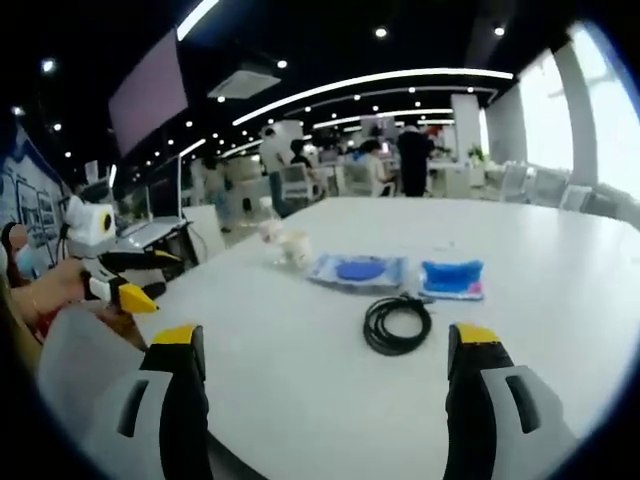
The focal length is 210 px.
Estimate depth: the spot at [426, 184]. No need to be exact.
approximately 8 ft

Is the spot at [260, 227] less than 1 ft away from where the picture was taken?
no

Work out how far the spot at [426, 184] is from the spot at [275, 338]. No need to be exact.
approximately 9 ft

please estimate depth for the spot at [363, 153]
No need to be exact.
approximately 9 ft

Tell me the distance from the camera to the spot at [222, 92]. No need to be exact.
approximately 8 ft

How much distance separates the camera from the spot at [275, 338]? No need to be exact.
approximately 1 ft

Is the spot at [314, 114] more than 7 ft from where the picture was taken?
yes

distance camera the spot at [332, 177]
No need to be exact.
approximately 12 ft

